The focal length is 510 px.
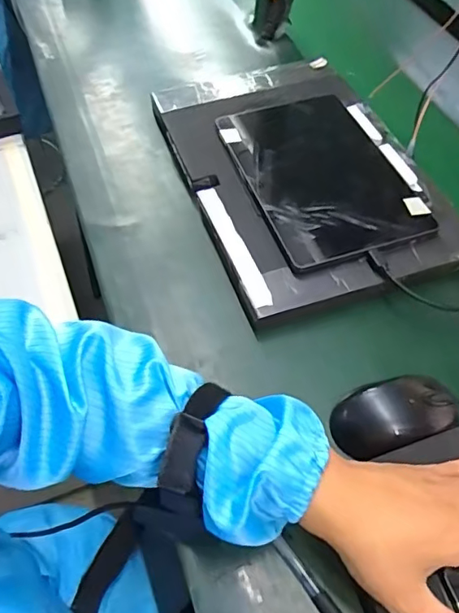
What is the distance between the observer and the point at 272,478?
1.071 ft

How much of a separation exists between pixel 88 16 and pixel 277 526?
0.83 meters

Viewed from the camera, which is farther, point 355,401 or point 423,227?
point 423,227

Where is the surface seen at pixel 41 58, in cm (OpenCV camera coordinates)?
(-27.3, -36.1, 73.7)

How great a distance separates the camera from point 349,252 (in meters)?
0.51

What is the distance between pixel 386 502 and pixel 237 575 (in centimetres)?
13.1

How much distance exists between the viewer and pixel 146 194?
23.40 inches

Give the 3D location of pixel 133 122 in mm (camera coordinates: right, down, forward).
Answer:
(-127, -244, 671)

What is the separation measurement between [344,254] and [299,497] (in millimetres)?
261

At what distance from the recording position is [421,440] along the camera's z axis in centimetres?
42.0

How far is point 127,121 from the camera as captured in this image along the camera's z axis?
2.204 ft

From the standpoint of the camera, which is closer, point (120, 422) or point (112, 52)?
point (120, 422)

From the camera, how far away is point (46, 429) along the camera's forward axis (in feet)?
1.12

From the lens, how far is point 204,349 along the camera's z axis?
49.6 cm

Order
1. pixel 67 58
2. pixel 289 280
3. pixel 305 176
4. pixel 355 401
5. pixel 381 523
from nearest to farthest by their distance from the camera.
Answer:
pixel 381 523, pixel 355 401, pixel 289 280, pixel 305 176, pixel 67 58

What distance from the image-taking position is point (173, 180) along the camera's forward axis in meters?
0.61

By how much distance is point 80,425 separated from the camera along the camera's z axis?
0.34 meters

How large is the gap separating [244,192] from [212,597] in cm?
39.8

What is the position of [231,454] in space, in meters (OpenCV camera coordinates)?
(0.001, 0.098, 0.337)

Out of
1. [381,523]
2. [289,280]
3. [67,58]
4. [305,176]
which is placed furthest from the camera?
[67,58]

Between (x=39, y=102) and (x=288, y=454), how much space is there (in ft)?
3.59

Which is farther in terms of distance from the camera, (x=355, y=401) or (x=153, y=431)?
(x=355, y=401)

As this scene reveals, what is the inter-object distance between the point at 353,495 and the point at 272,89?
1.780 ft
